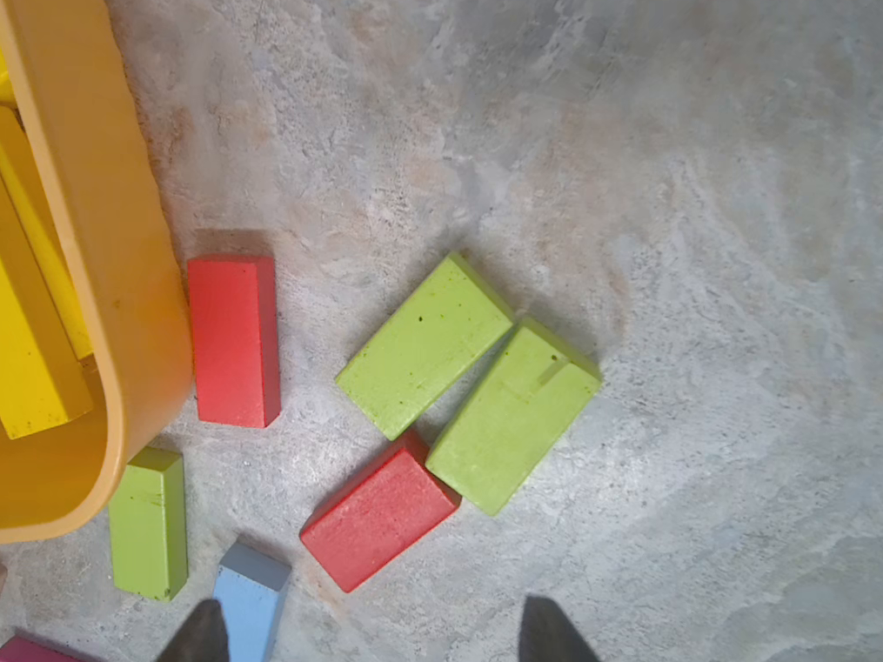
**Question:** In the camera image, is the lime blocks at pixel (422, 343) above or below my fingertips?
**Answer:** above

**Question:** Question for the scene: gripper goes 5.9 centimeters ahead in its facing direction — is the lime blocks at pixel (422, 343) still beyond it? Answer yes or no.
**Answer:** yes

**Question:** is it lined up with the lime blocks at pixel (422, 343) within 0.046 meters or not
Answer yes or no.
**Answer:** yes

